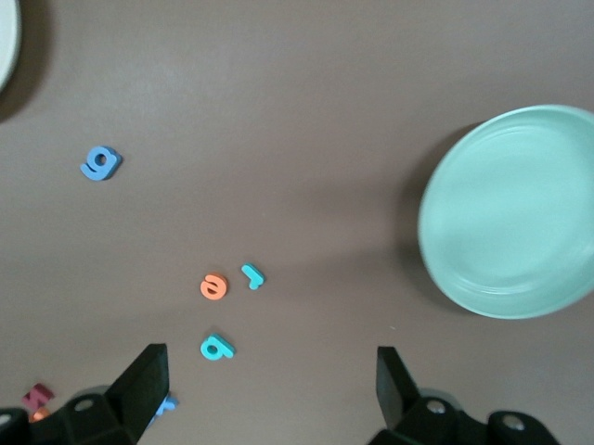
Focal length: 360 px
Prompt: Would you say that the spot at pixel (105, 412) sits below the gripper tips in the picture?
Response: yes

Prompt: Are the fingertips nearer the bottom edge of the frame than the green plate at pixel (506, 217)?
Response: yes

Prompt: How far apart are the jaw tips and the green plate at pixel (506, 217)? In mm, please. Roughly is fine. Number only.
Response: 285

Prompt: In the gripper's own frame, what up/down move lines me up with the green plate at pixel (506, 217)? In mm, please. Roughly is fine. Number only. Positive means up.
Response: 45

